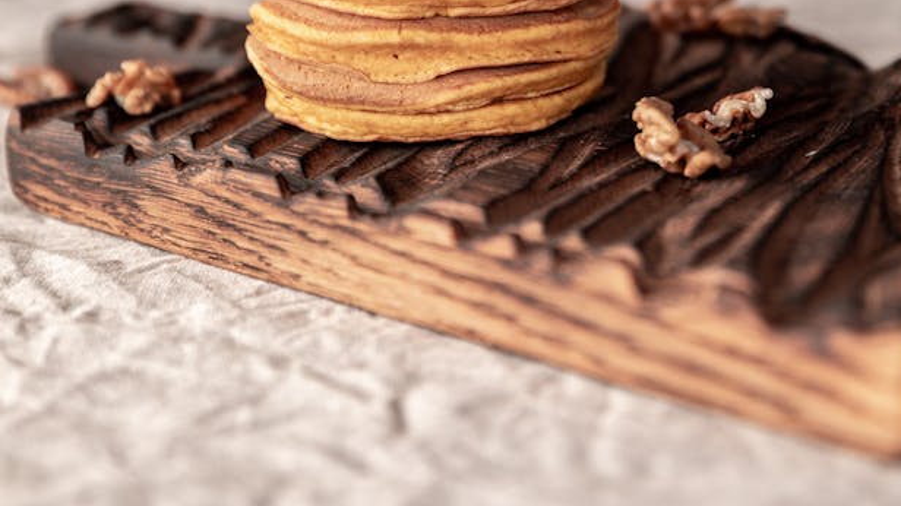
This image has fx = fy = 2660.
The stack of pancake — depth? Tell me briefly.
730 mm, roughly.
